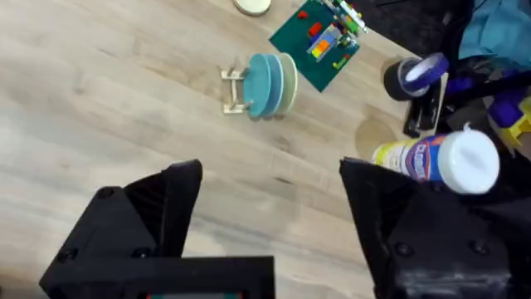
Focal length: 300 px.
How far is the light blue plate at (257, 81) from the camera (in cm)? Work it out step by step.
Actual size ≈ 10.8 cm
Opposite edges: (257, 54), (257, 116)
Size in the image = 116 − 54 = 62 px
Depth = focal length × actual size ÷ size in the image = 300 × 10.8 ÷ 62 = 52.3 cm
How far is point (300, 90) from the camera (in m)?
0.653
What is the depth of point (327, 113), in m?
0.668
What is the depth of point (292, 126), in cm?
63.9
